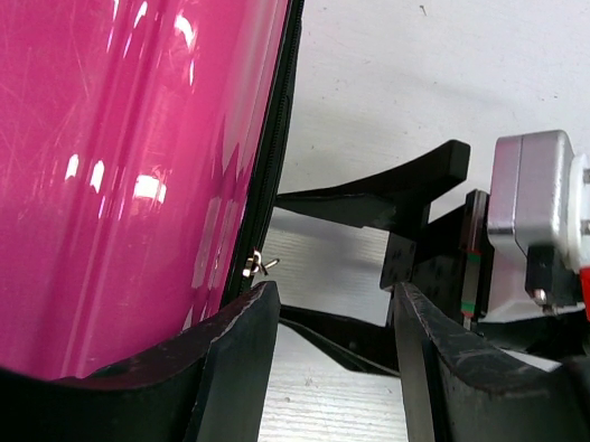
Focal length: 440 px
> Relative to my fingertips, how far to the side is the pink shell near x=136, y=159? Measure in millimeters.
left: 45 mm
